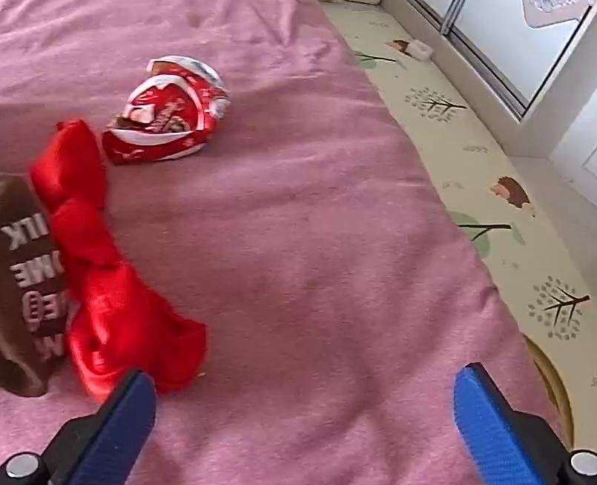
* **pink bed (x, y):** <303, 241>
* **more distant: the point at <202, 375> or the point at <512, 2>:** the point at <512, 2>
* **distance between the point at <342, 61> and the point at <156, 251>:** 28.7 cm
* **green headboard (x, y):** green headboard not visible
